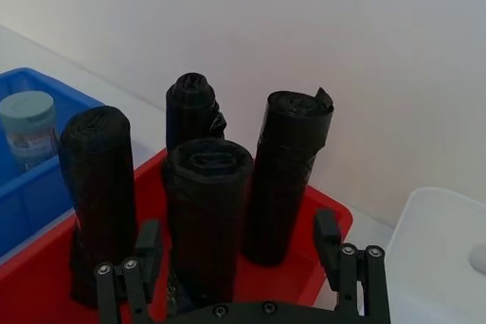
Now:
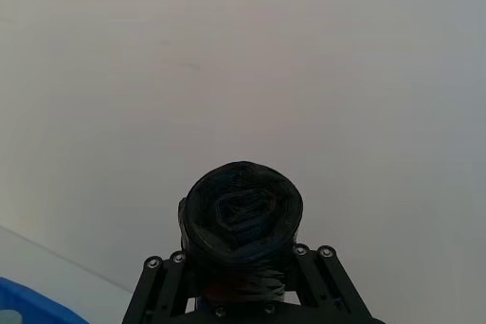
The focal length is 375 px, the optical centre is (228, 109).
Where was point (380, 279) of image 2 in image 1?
[457, 94]
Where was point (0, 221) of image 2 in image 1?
[25, 32]
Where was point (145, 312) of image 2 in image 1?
on the gripper
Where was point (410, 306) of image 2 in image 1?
[485, 126]
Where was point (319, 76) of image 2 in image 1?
out of view
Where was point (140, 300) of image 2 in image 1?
on the gripper
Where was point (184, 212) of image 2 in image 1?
on the gripper
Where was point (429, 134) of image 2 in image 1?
out of view
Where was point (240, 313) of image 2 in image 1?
on the gripper
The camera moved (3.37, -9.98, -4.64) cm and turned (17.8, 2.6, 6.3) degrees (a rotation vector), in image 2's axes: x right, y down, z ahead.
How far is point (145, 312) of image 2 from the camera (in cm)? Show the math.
In image 1: it moves with the camera, so can't triangulate
Depth ≈ 11.9 cm
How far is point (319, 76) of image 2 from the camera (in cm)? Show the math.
In image 1: out of view, so can't triangulate
Depth ≈ 33.8 cm
